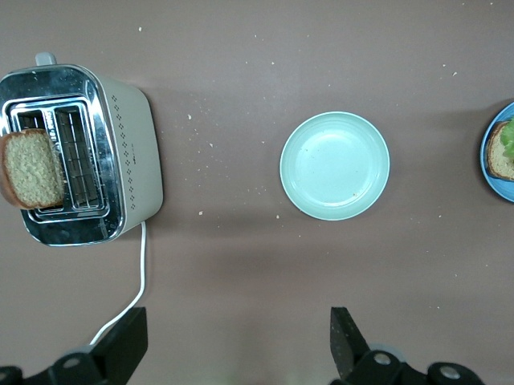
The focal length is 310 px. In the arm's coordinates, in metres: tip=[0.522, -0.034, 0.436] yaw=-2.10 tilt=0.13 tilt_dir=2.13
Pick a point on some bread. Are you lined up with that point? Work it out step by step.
Bread: at (30, 174)
Where the gripper would land: (268, 181)
Error right in the picture ≈ -0.305 m
Error up in the picture ≈ 0.044 m
Picture right, in the arm's axes = (cos(yaw), sin(yaw)) = (cos(-2.10), sin(-2.10)) = (-0.505, -0.863)
Picture up, in the arm's axes = (-sin(yaw), cos(yaw)) = (0.863, -0.505)
Move = error right × picture right + error up × picture up = -0.305 × (-0.505, -0.863) + 0.044 × (0.863, -0.505) = (0.192, 0.241) m
Target = tip + move = (0.522, -0.034) + (0.192, 0.241) = (0.714, 0.207) m
Length of the move = √(0.192² + 0.241²) = 0.308 m
Lined up (within 0.02 m)? 0.308 ≥ 0.02, so no
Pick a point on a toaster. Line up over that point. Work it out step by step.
Toaster: at (95, 116)
Where the gripper would land: (268, 181)
Error right in the picture ≈ -0.223 m
Error up in the picture ≈ 0.118 m
Picture right, in the arm's axes = (cos(yaw), sin(yaw)) = (cos(-2.10), sin(-2.10)) = (-0.505, -0.863)
Picture up, in the arm's axes = (-sin(yaw), cos(yaw)) = (0.863, -0.505)
Move = error right × picture right + error up × picture up = -0.223 × (-0.505, -0.863) + 0.118 × (0.863, -0.505) = (0.214, 0.133) m
Target = tip + move = (0.522, -0.034) + (0.214, 0.133) = (0.736, 0.099) m
Length of the move = √(0.214² + 0.133²) = 0.252 m
Lined up before the move (within 0.02 m)? 0.252 ≥ 0.02, so no
